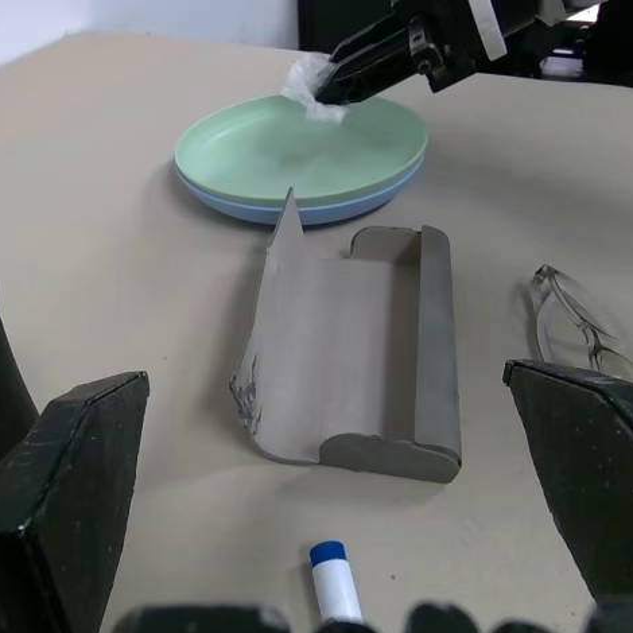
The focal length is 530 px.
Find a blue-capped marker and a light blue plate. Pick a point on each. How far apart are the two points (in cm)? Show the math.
Blue-capped marker: at (330, 566), depth ≈ 19.1 cm
Light blue plate: at (323, 214), depth ≈ 35.6 cm
Gap in the image plane ≈ 16.3 cm
Depth gap = 35.6 - 19.1 = 16.5 cm
Straight-line distance = sqrt(gap in the image plane^2 + depth gap^2) = sqrt(16.3^2 + 16.5^2) = 23.2 cm
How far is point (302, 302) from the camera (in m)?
0.313
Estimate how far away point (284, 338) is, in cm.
28.6
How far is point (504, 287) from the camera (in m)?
0.311
